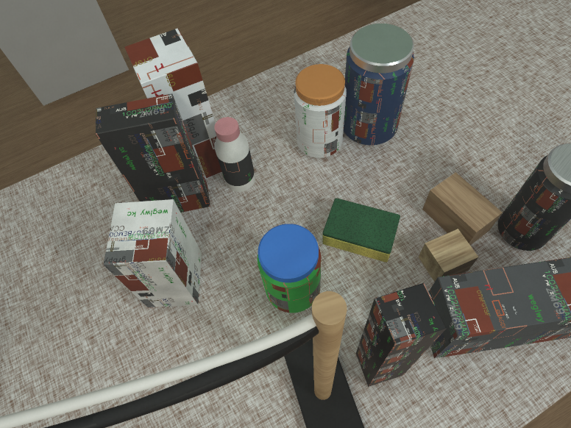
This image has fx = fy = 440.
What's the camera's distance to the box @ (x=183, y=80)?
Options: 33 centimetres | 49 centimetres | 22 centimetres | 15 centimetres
49 centimetres
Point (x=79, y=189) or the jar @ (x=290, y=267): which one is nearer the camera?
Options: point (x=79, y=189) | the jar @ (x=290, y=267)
the jar @ (x=290, y=267)
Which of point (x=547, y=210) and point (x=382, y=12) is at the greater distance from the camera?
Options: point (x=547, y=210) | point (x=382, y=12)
point (x=382, y=12)
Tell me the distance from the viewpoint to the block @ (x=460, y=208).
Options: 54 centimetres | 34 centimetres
54 centimetres
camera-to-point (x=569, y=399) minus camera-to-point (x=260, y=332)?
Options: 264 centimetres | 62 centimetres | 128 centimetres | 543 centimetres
62 centimetres
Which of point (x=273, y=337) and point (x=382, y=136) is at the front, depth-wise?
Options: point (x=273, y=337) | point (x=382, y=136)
point (x=273, y=337)
